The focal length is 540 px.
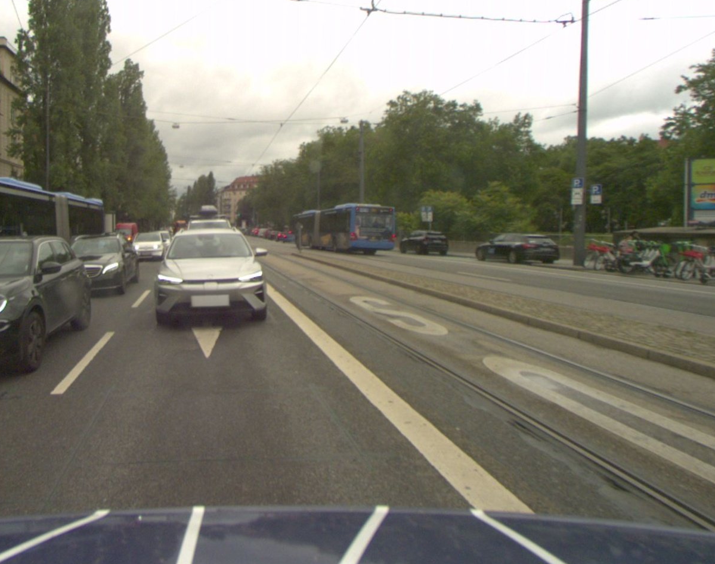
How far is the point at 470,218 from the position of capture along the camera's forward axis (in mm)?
41010

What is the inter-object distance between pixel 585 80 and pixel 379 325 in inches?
789

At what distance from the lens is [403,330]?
885 cm

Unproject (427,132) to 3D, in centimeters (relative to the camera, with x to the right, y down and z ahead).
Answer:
(742, -1809, 6928)

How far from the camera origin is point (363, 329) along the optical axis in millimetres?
8958

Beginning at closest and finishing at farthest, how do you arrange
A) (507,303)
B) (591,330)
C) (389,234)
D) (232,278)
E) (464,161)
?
(232,278)
(591,330)
(507,303)
(389,234)
(464,161)

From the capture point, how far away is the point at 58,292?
6.45 m

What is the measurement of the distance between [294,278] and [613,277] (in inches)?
443

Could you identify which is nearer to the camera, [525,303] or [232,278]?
[232,278]

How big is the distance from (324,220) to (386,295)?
82.5 feet

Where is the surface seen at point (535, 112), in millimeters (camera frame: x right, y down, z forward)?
(19379, -20169, 71134)

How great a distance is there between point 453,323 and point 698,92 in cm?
4844

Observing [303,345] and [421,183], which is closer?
[303,345]

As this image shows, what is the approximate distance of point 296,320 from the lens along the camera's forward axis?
937 centimetres

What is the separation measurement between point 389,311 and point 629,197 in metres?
84.0

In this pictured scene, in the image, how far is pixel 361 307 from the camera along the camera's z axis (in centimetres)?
1109

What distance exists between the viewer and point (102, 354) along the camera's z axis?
680 centimetres

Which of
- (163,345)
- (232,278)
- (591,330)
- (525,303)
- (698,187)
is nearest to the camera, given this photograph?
(163,345)

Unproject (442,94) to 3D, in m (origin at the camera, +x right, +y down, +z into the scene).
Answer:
(9.36, -23.08, 70.64)

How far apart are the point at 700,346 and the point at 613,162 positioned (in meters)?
88.9

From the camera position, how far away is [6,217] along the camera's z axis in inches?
501

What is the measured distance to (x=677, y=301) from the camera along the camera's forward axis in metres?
14.2

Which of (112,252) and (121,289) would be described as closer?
(121,289)
